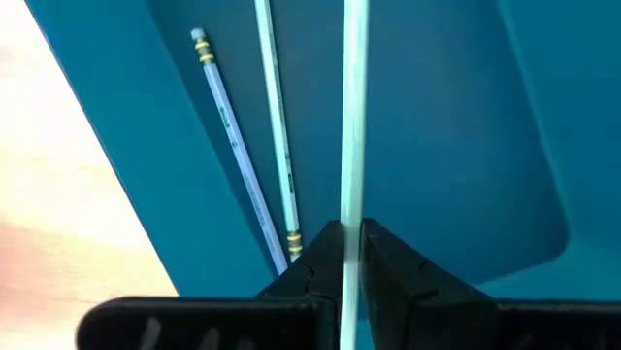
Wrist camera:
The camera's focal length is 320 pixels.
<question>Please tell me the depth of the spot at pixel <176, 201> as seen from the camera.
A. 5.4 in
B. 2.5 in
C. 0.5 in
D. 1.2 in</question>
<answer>A</answer>
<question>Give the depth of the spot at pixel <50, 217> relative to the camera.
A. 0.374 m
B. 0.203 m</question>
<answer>B</answer>
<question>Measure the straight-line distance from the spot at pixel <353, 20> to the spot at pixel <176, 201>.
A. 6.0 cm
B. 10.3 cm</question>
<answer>B</answer>
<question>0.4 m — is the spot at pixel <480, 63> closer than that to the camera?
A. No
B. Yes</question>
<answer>B</answer>
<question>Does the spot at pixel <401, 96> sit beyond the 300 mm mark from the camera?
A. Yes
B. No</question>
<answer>B</answer>
